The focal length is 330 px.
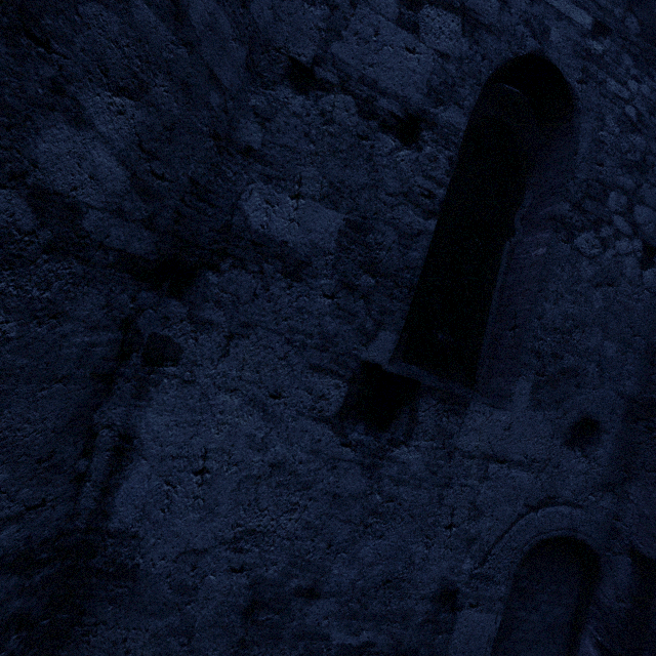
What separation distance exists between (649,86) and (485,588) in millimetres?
4291

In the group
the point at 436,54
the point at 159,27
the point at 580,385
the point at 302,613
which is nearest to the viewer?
the point at 159,27

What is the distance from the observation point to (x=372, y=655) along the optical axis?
2.25m

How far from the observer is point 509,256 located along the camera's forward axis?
112 inches

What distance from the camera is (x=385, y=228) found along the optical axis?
222 cm

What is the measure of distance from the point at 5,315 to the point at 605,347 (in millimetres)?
3833

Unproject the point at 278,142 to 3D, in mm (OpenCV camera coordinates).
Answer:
(-309, -1150, 2039)

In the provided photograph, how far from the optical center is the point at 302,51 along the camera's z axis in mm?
2066

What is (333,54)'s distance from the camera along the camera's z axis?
2115 mm

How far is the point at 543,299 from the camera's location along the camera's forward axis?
2.54m

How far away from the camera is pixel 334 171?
213 centimetres

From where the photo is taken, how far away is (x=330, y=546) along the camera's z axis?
2162mm

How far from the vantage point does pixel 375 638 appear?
7.38 ft

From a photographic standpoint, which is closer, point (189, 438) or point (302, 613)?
point (189, 438)

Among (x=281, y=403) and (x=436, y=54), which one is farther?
(x=436, y=54)

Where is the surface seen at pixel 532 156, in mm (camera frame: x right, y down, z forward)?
(1798, -1510, 2885)

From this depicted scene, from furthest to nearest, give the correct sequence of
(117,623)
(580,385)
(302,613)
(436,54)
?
(580,385), (436,54), (302,613), (117,623)

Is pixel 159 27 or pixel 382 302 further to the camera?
pixel 382 302

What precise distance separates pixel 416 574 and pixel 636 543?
1.80 metres

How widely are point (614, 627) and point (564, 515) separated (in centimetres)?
87

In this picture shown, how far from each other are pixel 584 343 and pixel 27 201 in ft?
11.7

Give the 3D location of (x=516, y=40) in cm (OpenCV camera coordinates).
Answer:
(140, -214, 245)

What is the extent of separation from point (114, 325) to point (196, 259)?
1.85 feet
